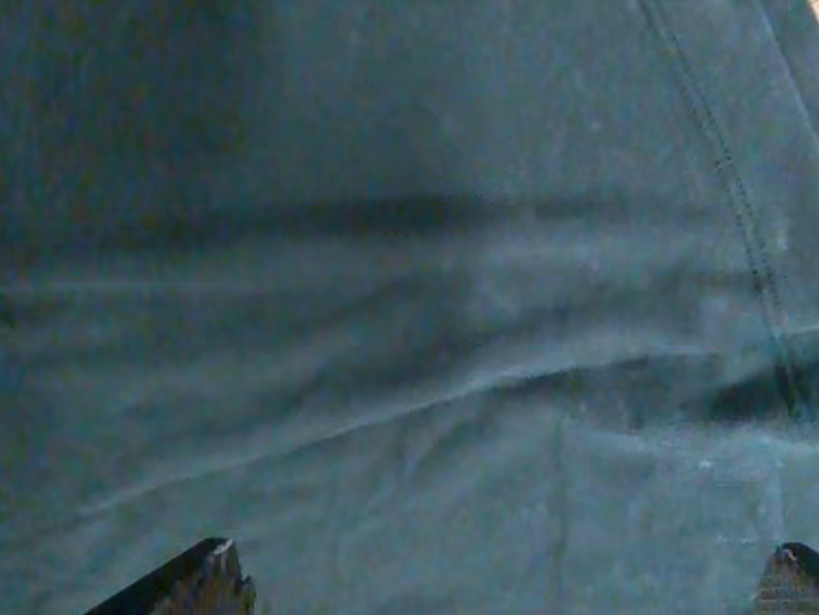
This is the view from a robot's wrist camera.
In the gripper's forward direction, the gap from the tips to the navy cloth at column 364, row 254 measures twelve centimetres.
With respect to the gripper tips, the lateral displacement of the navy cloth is four centimetres to the left.
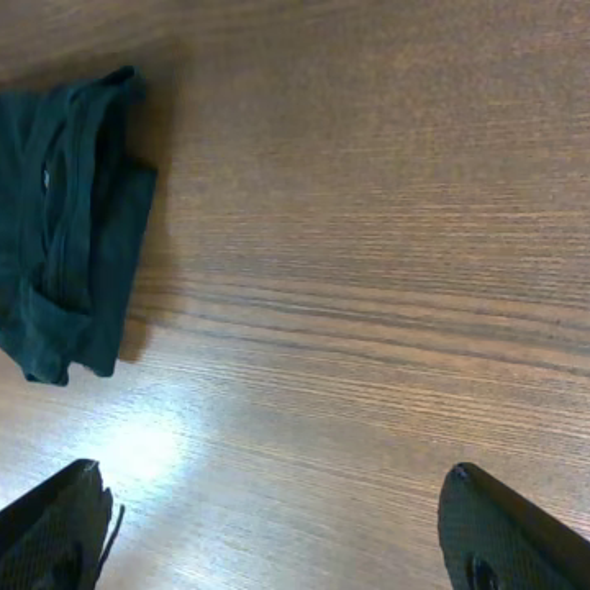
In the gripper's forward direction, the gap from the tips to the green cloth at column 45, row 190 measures twenty-five centimetres.
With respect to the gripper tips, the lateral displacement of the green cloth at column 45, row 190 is fourteen centimetres to the left.
